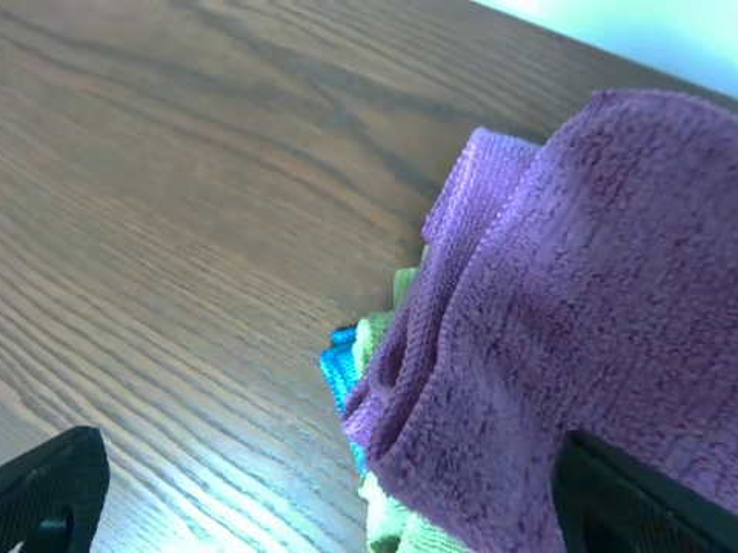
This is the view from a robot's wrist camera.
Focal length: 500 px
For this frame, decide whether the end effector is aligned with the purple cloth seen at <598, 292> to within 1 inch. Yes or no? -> No
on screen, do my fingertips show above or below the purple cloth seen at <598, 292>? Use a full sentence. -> The fingertips appear below the purple cloth seen at <598, 292> in the shot.
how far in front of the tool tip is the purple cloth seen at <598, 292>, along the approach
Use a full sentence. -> The along-axis distance from the fingertips to the purple cloth seen at <598, 292> works out to 5 centimeters.
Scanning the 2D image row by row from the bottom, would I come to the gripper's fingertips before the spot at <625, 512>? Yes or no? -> No.
